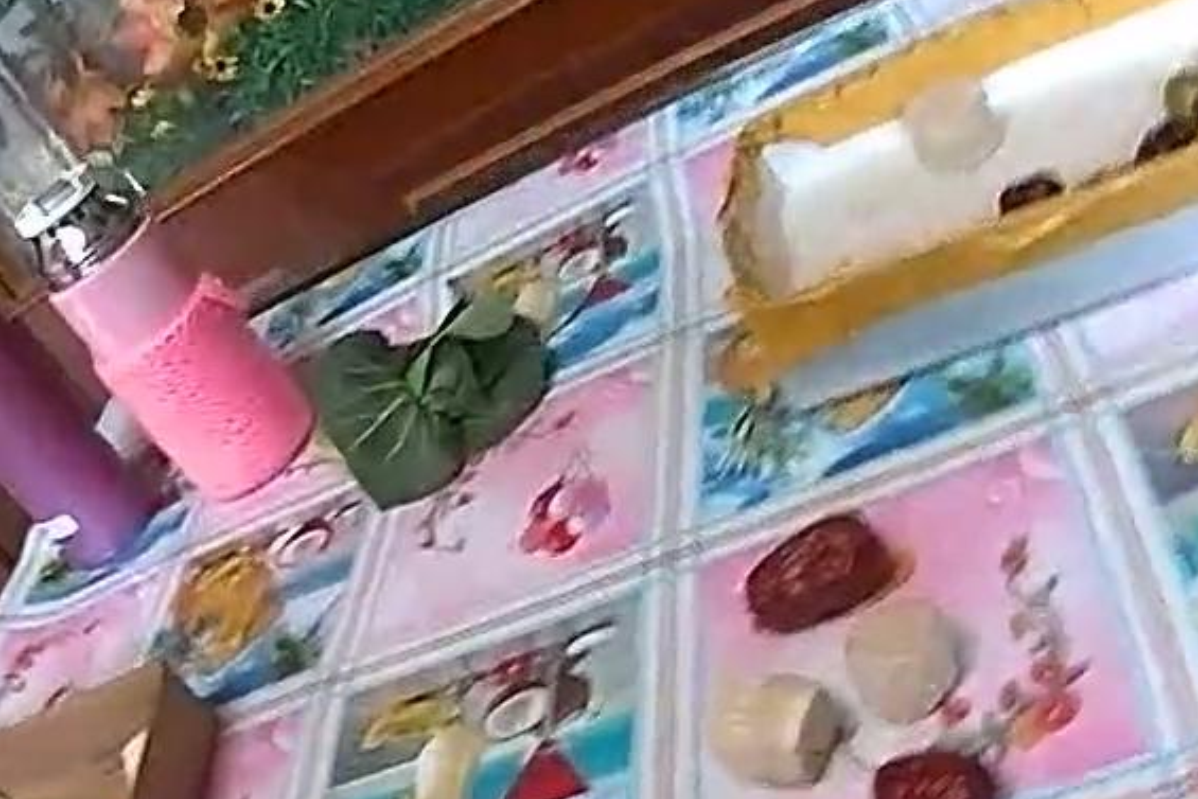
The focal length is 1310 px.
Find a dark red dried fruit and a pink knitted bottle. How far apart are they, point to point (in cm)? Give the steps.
Dark red dried fruit: at (830, 566), depth ≈ 37.0 cm
Pink knitted bottle: at (170, 338), depth ≈ 62.6 cm
Difference in the image plane ≈ 28.0 cm
Depth difference = 62.6 - 37.0 = 25.6 cm
Distance = √(difference in the image plane² + depth difference²) = √(28.0² + 25.6²) = 37.9 cm
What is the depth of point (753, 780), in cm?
34.2
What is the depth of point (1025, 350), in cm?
42.0
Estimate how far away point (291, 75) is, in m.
1.490
